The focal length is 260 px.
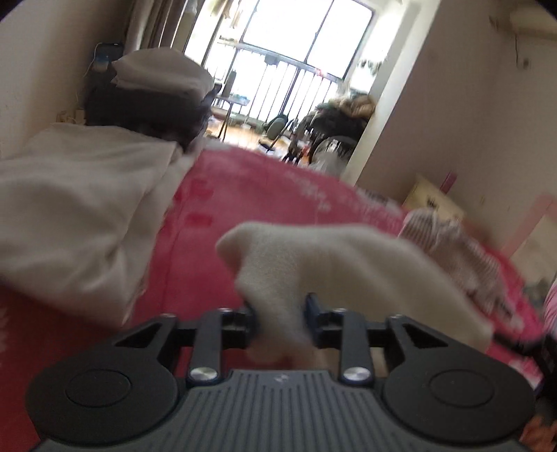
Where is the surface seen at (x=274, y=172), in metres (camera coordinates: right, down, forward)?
(-0.017, -0.174, 0.683)

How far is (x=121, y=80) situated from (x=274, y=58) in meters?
2.87

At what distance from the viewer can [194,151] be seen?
20.96 inches

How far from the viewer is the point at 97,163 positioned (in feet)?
0.74

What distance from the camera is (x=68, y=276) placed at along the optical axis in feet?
0.43

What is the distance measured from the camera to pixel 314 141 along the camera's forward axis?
6.950 ft

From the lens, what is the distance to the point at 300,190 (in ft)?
2.15

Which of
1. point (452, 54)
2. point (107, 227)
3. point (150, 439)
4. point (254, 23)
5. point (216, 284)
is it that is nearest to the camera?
point (150, 439)

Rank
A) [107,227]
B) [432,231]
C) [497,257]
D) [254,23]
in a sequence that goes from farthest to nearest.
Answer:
[254,23]
[497,257]
[432,231]
[107,227]

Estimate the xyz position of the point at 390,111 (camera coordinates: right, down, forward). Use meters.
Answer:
(0.753, -0.877, 1.530)

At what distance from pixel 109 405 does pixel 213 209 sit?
0.41 m

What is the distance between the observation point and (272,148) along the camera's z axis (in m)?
2.31

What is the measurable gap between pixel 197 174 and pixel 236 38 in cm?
286.3

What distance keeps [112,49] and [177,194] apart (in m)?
1.36

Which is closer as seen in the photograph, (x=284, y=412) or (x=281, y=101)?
(x=284, y=412)

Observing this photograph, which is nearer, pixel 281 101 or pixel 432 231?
pixel 432 231

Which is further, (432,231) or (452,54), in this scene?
(452,54)

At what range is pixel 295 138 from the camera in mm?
2175

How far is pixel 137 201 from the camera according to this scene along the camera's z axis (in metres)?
0.21

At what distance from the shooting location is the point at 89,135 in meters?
0.28

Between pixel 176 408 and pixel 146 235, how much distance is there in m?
0.20

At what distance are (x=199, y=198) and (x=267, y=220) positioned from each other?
5.14 inches

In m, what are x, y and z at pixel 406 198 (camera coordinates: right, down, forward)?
(0.909, -0.283, 1.713)
